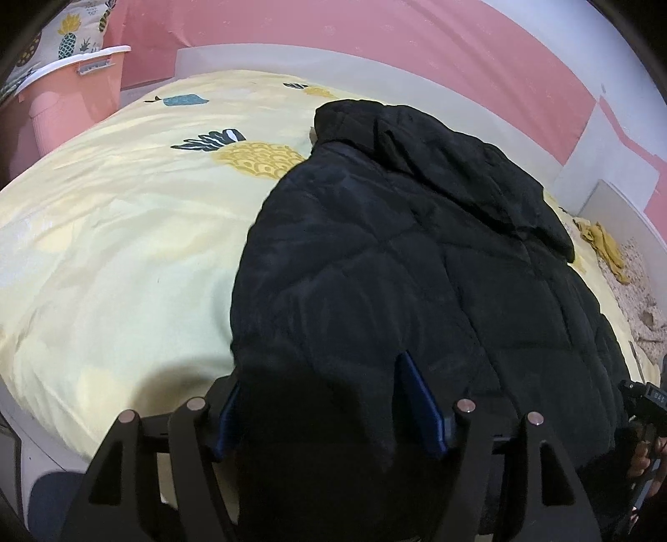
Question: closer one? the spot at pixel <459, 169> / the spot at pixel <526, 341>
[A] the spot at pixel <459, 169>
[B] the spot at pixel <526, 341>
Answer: B

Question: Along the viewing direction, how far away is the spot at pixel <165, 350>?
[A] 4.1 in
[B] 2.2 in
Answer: A

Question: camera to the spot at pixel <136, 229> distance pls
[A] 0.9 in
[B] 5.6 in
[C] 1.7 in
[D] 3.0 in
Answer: B

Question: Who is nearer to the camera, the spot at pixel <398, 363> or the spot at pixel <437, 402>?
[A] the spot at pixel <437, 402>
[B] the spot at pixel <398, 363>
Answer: A

